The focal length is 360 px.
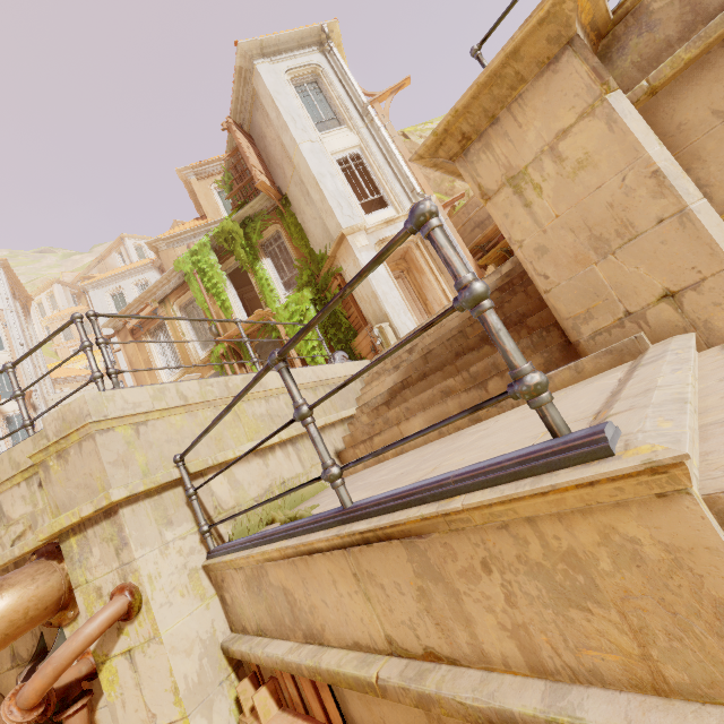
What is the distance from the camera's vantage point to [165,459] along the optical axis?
3604 millimetres

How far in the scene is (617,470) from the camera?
955 mm

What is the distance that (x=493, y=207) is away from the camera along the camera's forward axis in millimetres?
3256

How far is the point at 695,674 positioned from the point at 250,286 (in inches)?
812

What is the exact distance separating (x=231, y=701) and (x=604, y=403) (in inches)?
147

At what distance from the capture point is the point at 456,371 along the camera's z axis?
15.3 feet

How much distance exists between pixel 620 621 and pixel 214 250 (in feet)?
58.4

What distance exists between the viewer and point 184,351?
16.9 m

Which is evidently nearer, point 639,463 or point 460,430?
point 639,463

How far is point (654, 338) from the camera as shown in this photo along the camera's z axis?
105 inches

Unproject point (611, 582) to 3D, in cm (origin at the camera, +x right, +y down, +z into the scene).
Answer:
(73, 64, 106)

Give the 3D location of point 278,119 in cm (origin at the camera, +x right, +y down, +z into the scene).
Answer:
(-305, -889, 1327)

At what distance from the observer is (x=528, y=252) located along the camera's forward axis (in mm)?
3119

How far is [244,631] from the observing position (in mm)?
3072

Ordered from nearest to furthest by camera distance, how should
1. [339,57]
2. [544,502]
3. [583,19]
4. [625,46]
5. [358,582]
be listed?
[544,502]
[358,582]
[583,19]
[625,46]
[339,57]

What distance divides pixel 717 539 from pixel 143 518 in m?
3.76

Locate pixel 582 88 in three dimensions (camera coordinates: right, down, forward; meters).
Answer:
(1.63, -2.02, 2.67)

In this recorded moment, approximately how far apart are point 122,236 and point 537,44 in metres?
64.7

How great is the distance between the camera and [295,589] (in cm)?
234

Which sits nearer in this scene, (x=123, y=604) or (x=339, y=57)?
(x=123, y=604)

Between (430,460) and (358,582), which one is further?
(430,460)

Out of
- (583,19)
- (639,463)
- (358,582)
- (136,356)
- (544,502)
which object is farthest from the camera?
(136,356)

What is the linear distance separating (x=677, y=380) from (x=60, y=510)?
450cm
